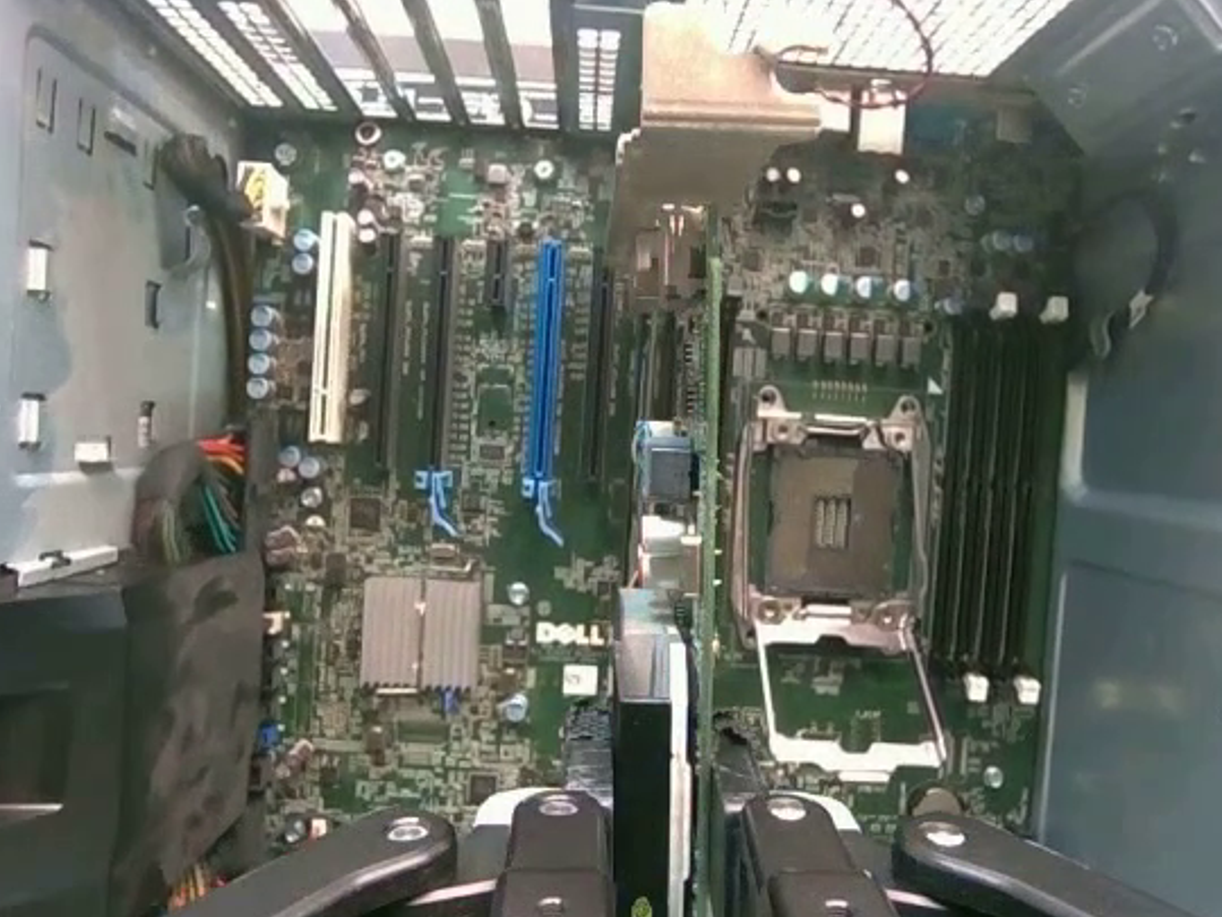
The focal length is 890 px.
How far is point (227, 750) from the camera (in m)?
0.299
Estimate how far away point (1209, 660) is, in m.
0.267
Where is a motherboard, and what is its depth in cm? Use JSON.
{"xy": [784, 424], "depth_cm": 34.6}
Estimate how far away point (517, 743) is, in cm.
35.2
